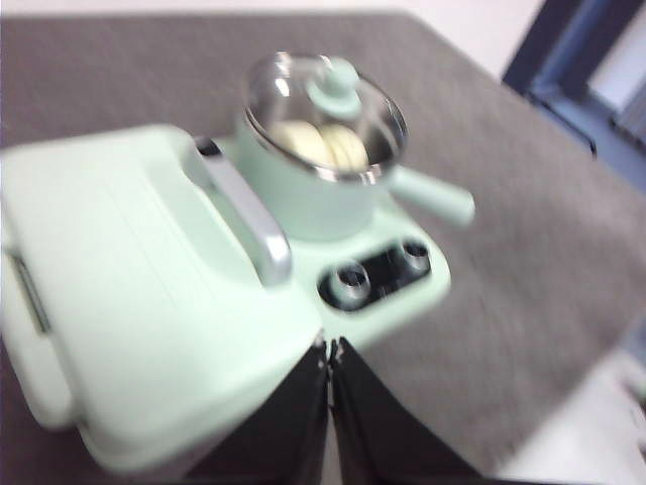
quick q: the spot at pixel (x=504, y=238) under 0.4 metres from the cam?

No.

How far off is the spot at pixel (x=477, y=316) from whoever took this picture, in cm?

~51.1 centimetres.

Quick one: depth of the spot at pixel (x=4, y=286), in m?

~0.308 metres.

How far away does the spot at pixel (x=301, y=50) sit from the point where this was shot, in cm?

~80.2 centimetres.

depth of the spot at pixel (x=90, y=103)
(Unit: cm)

~55.0 centimetres.

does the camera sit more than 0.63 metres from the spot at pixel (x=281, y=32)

Yes.

